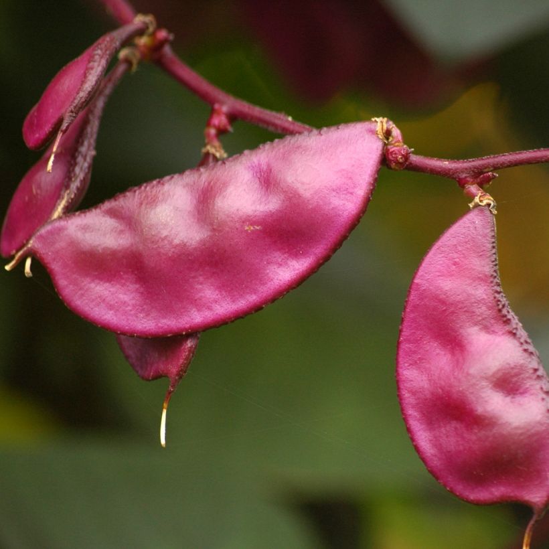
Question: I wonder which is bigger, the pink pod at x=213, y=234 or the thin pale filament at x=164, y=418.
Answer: the pink pod

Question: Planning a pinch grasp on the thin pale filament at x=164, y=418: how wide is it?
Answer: approx. 0.1 cm

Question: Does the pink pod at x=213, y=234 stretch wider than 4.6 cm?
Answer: nope

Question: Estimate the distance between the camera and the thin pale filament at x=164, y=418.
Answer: approx. 24.0 cm

